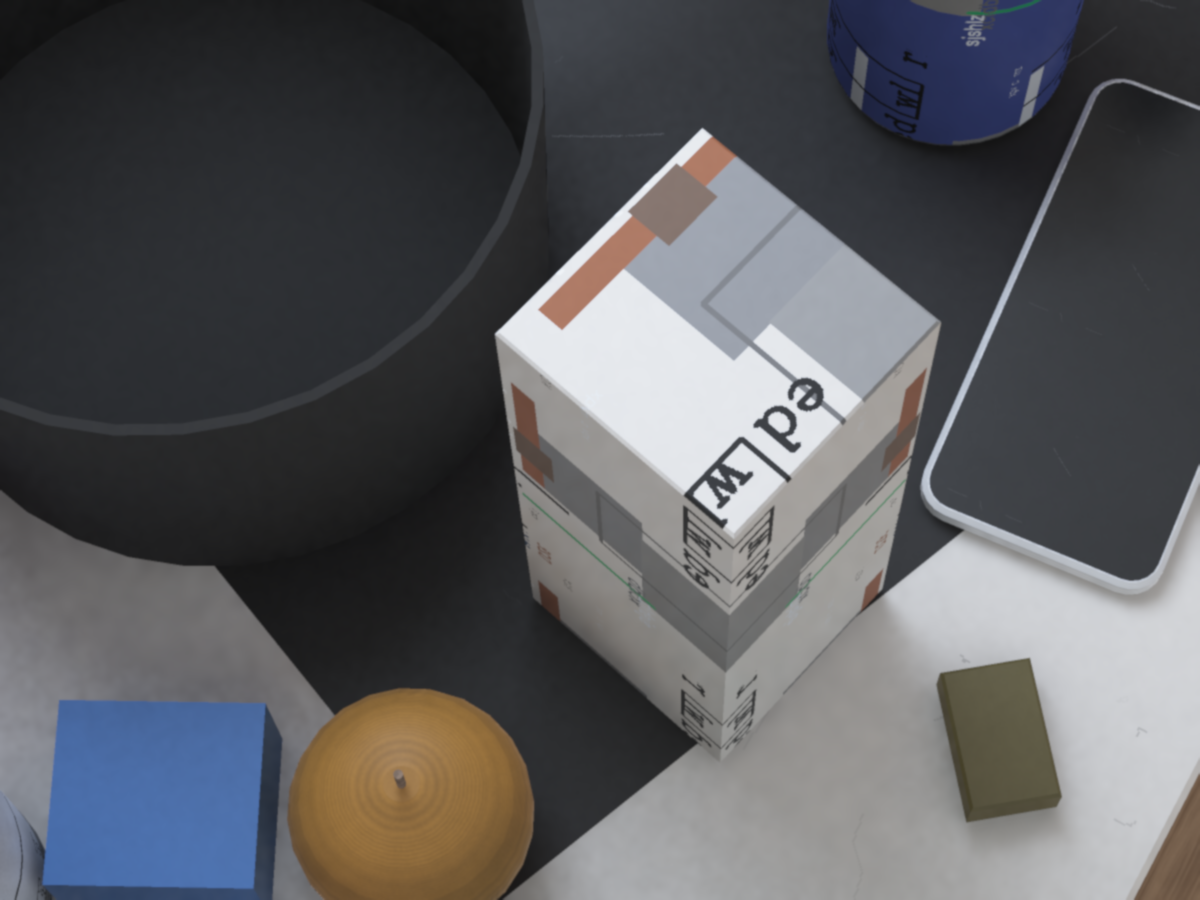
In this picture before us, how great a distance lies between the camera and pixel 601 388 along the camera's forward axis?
2.148 ft

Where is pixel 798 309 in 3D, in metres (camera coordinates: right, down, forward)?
(0.045, -0.032, 0.660)

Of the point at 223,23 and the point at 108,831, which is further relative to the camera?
the point at 223,23

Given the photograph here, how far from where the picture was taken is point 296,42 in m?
0.91

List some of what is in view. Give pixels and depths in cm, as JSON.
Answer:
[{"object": "phone", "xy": [1091, 358], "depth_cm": 85.8}, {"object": "box", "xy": [712, 439], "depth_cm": 65.0}]

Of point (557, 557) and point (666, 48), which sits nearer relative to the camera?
point (557, 557)

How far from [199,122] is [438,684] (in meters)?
0.19

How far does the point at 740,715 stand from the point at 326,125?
231 mm

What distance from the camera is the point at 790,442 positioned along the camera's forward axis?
0.65m

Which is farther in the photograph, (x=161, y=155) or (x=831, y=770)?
(x=161, y=155)

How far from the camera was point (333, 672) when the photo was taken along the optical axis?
0.84 meters

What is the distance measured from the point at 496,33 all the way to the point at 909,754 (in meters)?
0.24

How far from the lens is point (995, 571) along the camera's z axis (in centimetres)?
84.5

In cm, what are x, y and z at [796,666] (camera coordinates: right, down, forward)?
(5.5, 6.0, 81.8)

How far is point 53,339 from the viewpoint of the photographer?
87.2 centimetres

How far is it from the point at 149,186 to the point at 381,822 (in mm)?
232

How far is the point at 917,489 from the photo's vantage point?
85.4cm

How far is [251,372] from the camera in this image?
867 millimetres
